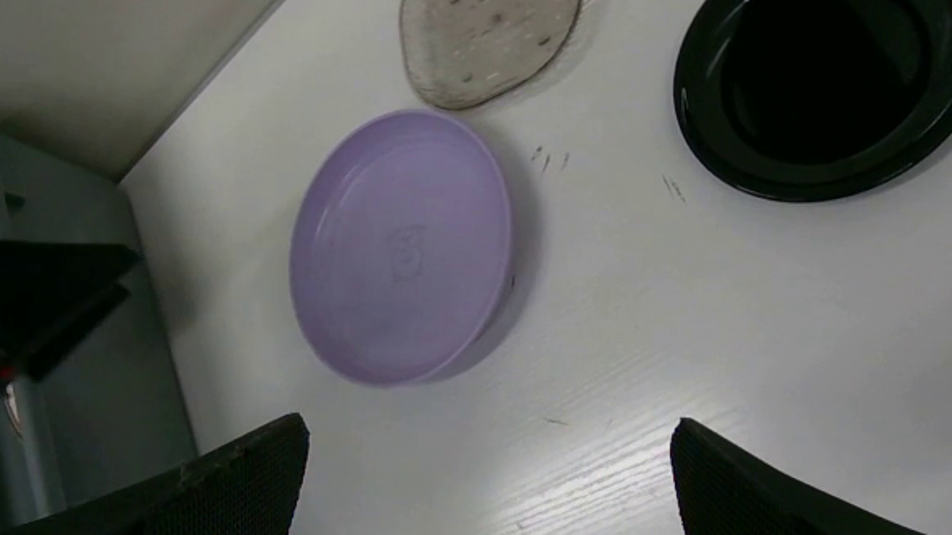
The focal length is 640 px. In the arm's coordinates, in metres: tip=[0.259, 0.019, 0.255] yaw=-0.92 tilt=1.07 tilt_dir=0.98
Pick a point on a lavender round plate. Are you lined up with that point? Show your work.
Lavender round plate: pixel (401, 247)
Where the gripper would land if it went straight down: (726, 423)
Error right in the image ≈ -0.229 m
Error up in the image ≈ 0.129 m
Image right, in the arm's axes = (cos(yaw), sin(yaw)) = (cos(-0.92), sin(-0.92)) = (0.606, -0.796)
Image up, in the arm's axes = (-sin(yaw), cos(yaw)) = (0.796, 0.606)
Move = error right · image right + error up · image up = -0.229 · (0.606, -0.796) + 0.129 · (0.796, 0.606) = (-0.036, 0.260) m
New position = tip + move = (0.259, 0.019) + (-0.036, 0.260) = (0.223, 0.279) m
Length of the move = √((-0.036)² + 0.260²) = 0.262 m
Lined up (within 0.02 m)? 0.262 ≥ 0.02, so no
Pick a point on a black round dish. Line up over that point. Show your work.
Black round dish: pixel (825, 75)
Where the gripper would land if it went straight down: (726, 423)
Error right in the image ≈ 0.059 m
Error up in the image ≈ 0.184 m
Image right, in the arm's axes = (cos(yaw), sin(yaw)) = (cos(-0.92), sin(-0.92)) = (0.606, -0.796)
Image up, in the arm's axes = (-sin(yaw), cos(yaw)) = (0.796, 0.606)
Move = error right · image right + error up · image up = 0.059 · (0.606, -0.796) + 0.184 · (0.796, 0.606) = (0.182, 0.065) m
New position = tip + move = (0.259, 0.019) + (0.182, 0.065) = (0.441, 0.084) m
Length of the move = √(0.182² + 0.065²) = 0.193 m
Lined up before moving (within 0.02 m)? 0.193 ≥ 0.02, so no
